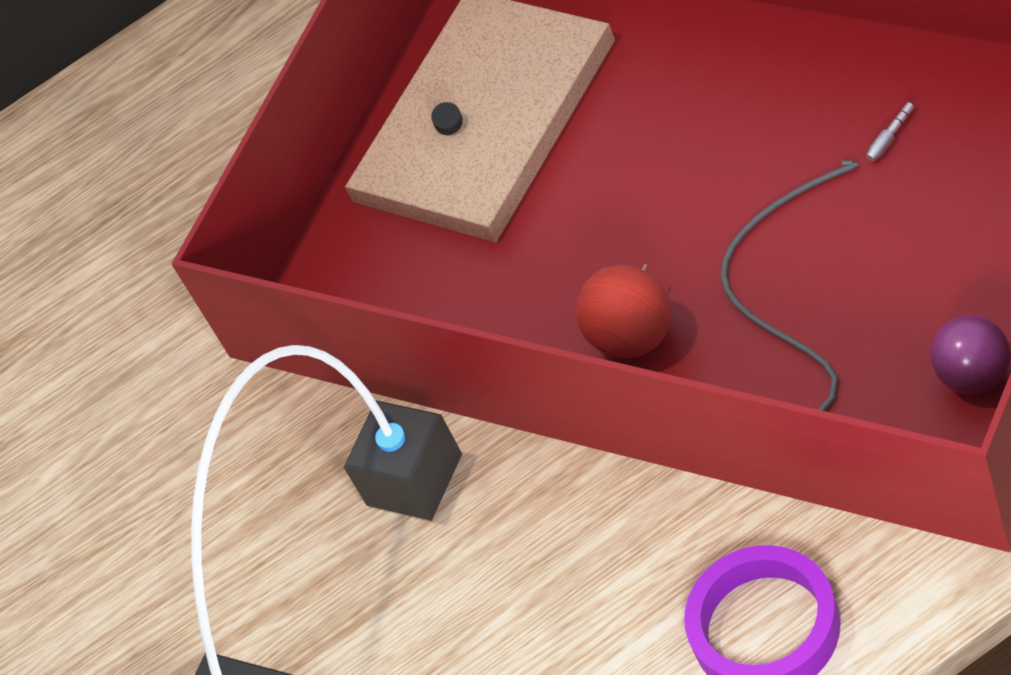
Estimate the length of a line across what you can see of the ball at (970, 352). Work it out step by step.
Real size ≈ 5.1 cm
Opposite edges: (970, 315), (970, 394)
Size in pixels = 394 - 315 = 79 px
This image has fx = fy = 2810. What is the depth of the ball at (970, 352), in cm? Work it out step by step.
Distance from the camera = focal length * real size / size in pixels = 2810 * 5.1 / 79 = 181.4 cm
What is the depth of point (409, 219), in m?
2.086
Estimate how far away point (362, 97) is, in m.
2.145
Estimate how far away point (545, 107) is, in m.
2.083
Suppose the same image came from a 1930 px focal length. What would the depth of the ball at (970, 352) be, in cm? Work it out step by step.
Distance from the camera = focal length * real size / size in pixels = 1930 * 5.1 / 79 = 124.6 cm
